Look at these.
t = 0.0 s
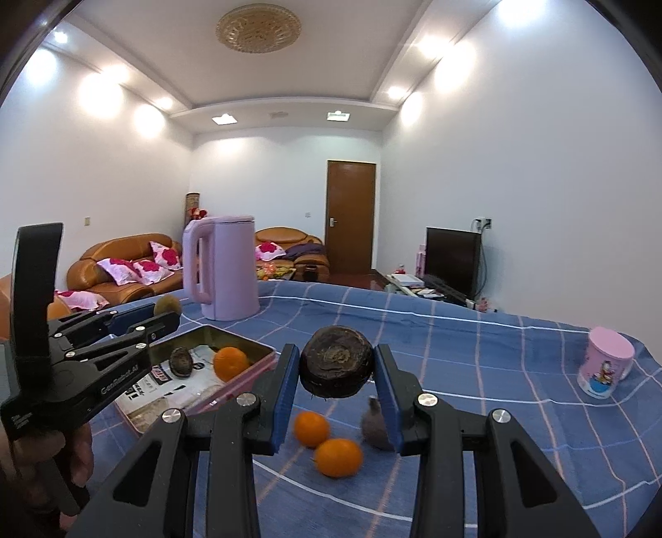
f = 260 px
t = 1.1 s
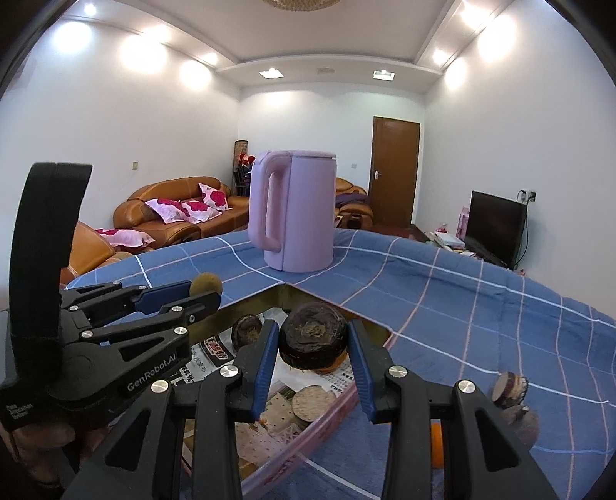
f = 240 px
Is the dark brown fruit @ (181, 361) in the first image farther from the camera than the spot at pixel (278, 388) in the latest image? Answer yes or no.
yes
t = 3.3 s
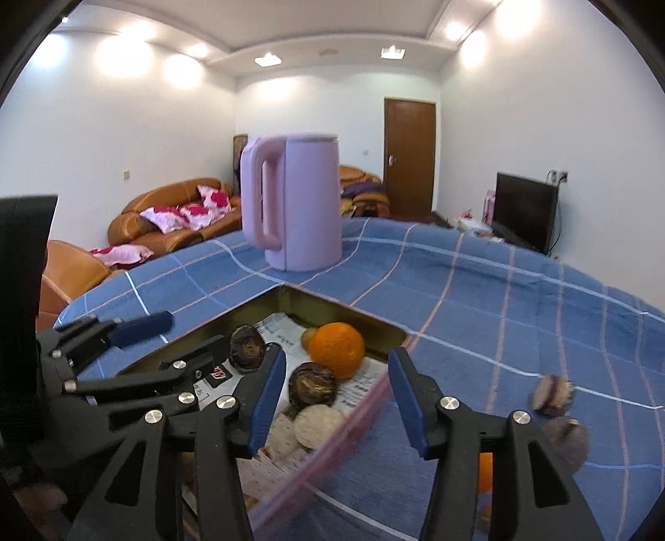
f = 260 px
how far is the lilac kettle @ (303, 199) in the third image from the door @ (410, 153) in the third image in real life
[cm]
409.2 centimeters
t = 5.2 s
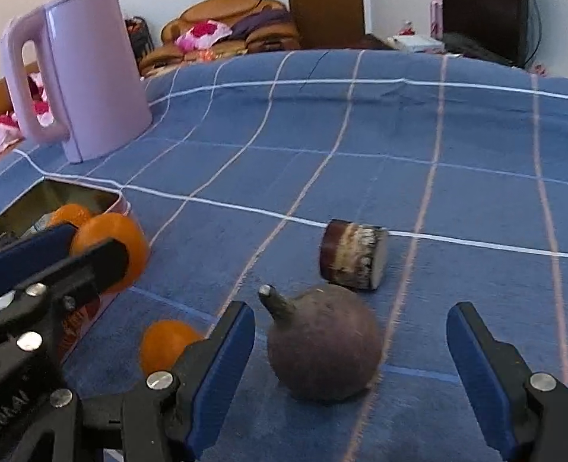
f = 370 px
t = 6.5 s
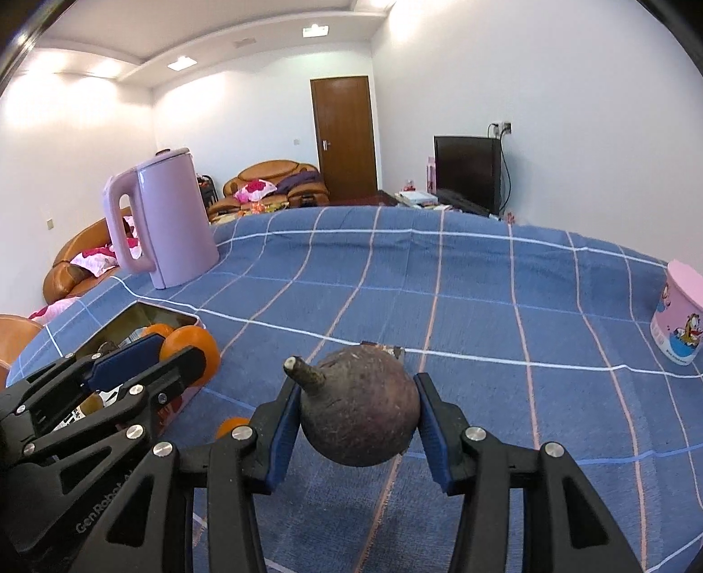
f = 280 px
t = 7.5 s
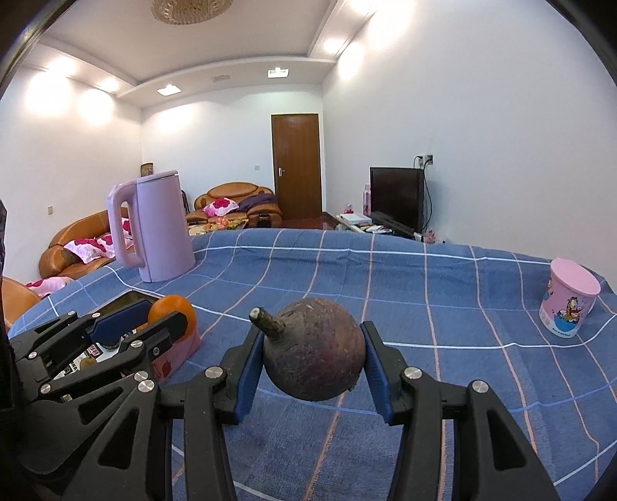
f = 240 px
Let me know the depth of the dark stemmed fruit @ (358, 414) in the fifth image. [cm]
8.1 centimeters
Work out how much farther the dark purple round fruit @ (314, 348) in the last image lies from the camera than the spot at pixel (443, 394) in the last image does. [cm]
2.1 centimeters
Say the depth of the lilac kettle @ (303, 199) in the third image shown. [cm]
35.2 centimeters
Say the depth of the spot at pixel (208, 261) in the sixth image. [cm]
47.8 centimeters
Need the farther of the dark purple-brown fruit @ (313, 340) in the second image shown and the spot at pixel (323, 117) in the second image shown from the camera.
the spot at pixel (323, 117) in the second image shown
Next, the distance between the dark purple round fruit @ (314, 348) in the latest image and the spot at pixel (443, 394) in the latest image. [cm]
5.1 centimeters
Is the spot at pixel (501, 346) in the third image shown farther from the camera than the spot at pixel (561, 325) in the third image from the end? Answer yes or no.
yes
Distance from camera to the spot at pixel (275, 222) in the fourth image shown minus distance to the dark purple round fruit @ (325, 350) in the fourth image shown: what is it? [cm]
12.1 centimeters
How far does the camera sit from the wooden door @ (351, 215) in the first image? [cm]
435.8 centimeters
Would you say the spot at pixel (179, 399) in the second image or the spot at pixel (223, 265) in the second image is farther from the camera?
the spot at pixel (223, 265) in the second image
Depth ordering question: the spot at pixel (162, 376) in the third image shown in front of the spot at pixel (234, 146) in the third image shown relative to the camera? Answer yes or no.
yes
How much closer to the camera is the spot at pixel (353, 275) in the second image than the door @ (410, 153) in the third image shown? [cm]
324.5 centimeters
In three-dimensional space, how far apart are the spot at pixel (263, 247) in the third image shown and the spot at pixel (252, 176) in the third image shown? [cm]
10.6 centimeters
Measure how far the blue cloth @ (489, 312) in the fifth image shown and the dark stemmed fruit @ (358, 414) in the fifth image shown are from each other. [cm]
21.8 centimeters
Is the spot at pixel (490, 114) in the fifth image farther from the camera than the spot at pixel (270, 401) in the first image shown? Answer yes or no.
yes
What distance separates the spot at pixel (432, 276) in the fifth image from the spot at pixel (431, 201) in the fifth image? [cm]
184.3 centimeters
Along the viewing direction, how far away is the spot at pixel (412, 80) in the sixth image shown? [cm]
128.1 centimeters
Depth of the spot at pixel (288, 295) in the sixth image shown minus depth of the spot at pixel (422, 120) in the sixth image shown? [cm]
-100.4 centimeters
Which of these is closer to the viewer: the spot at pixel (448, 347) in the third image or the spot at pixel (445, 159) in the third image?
the spot at pixel (448, 347) in the third image
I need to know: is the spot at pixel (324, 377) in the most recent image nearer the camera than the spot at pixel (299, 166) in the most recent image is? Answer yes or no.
yes
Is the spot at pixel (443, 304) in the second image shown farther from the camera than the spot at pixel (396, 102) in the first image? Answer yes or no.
no
